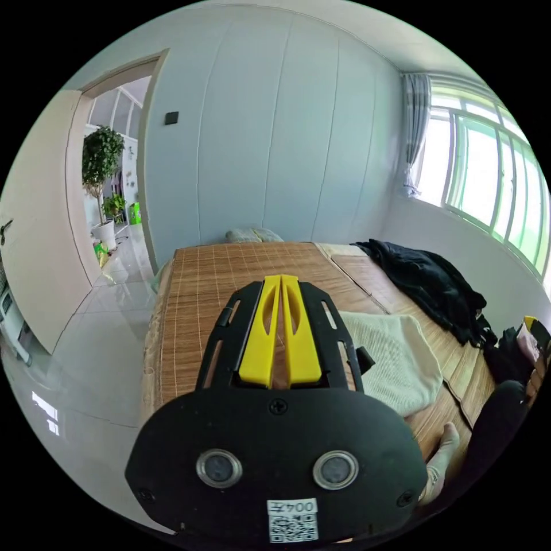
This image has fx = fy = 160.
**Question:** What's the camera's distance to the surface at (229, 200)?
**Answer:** Somewhere near 6.0 ft.

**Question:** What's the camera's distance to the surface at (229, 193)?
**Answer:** Somewhere near 5.8 ft.

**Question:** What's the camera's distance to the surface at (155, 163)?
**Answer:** Somewhere near 4.0 ft.

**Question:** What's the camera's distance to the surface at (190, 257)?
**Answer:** Somewhere near 3.7 ft.

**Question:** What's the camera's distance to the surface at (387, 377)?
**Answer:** Somewhere near 1.5 ft.

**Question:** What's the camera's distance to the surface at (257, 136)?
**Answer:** Somewhere near 4.8 ft.

